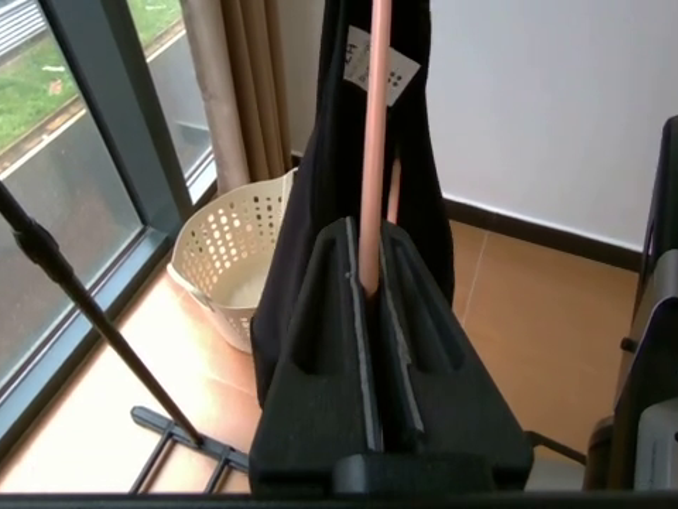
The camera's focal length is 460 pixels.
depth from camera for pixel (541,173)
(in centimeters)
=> Approximately 146.7 centimeters
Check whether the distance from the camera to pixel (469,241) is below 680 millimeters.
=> No
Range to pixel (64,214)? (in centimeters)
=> Approximately 123.2 centimeters
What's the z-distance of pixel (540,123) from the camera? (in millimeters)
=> Approximately 1349 millimeters
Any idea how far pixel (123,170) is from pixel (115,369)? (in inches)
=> Approximately 23.2 inches
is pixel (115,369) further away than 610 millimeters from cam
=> Yes
